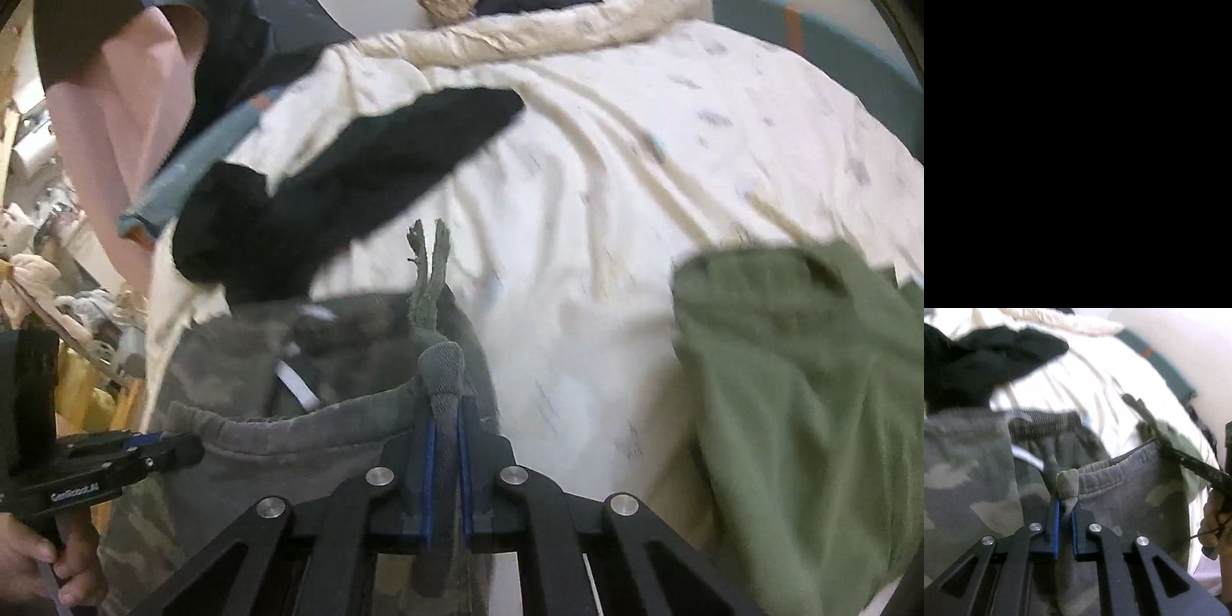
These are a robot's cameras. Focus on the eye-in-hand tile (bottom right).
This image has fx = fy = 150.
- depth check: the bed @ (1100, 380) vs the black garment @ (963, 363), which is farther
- The bed, it's more distant.
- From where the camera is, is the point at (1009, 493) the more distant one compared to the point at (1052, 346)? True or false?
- false
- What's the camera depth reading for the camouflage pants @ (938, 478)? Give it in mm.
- Approximately 126 millimetres.
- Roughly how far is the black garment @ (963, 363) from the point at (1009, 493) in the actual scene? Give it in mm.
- Estimated: 231 millimetres.
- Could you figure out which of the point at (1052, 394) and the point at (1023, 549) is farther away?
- The point at (1052, 394) lies farther out.
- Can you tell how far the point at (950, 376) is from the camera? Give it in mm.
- Approximately 155 millimetres.
